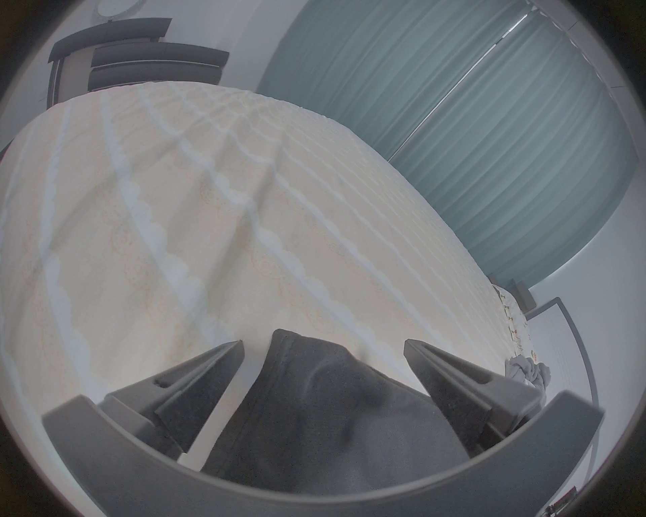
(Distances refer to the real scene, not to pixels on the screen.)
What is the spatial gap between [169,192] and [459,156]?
1.58 meters

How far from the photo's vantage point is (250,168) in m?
0.17

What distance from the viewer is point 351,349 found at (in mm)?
123

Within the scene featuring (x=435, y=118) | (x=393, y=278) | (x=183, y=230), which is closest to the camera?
(x=183, y=230)

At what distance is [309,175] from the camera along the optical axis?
240 mm

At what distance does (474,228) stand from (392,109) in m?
1.14

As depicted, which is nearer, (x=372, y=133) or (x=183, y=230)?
(x=183, y=230)

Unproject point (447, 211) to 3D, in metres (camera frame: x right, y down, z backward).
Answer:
(0.991, -0.370, -1.175)

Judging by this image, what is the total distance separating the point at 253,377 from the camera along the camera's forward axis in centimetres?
8.1

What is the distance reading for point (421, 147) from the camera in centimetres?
106.6

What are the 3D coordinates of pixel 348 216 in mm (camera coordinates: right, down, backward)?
(35, -56, -230)

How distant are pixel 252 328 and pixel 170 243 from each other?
0.08 m

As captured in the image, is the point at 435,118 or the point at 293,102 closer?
the point at 435,118

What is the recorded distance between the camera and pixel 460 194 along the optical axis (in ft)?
3.51

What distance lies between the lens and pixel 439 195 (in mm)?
1157

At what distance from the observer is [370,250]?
21.4 centimetres

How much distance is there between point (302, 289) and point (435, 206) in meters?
1.48

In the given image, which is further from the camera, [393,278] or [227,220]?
[393,278]

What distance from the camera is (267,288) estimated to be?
0.12 meters

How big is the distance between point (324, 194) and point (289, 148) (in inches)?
4.71

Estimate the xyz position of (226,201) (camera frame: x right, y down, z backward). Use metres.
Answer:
(-0.081, -0.049, -0.132)

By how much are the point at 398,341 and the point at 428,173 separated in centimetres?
142.4

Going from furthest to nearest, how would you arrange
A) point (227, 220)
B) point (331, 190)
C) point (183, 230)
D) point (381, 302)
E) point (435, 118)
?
point (435, 118) → point (331, 190) → point (381, 302) → point (227, 220) → point (183, 230)
